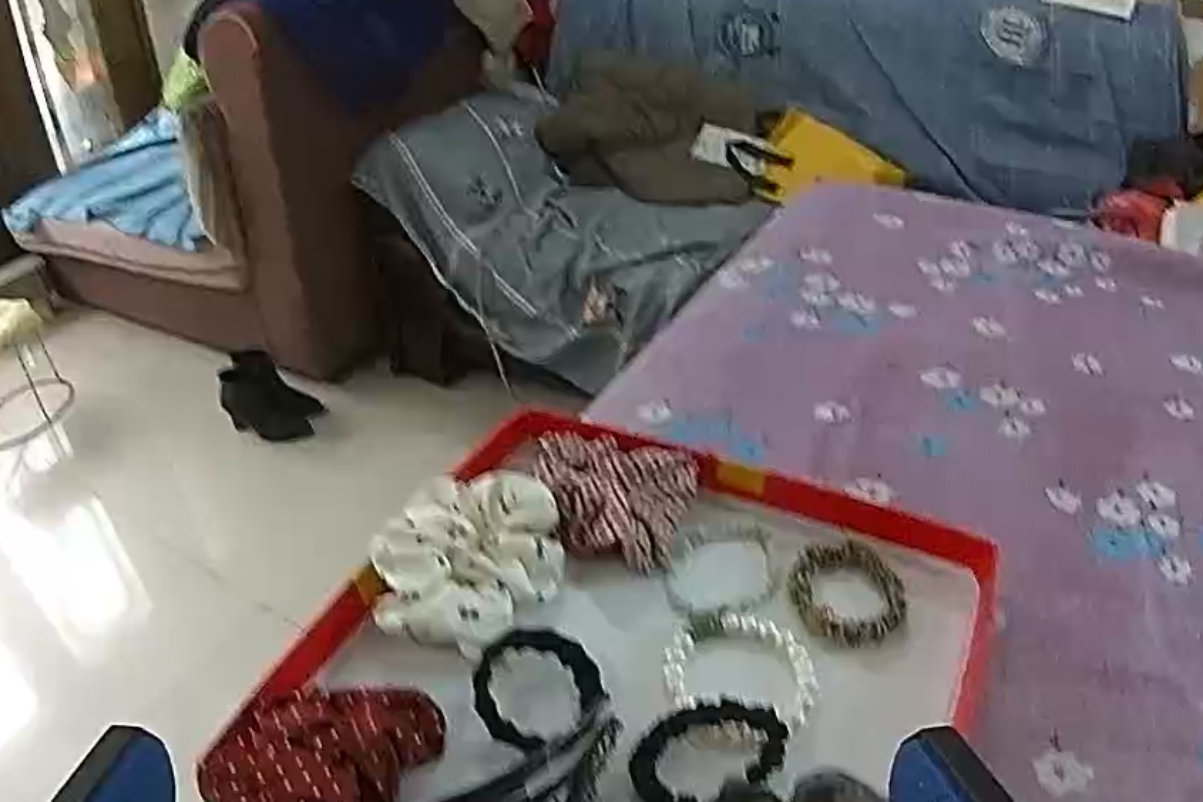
Prompt: Hit the dark red scrunchie at [319, 772] from its right side, as seen in the image: would it move toward the picture's middle? Return JSON.
Response: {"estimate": "no"}

Prompt: Facing the camera, which way do I nudge the dark red scrunchie at [319, 772] so it gets nearer the red checked scrunchie at [621, 490], my left or right? Return JSON.
Response: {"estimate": "left"}

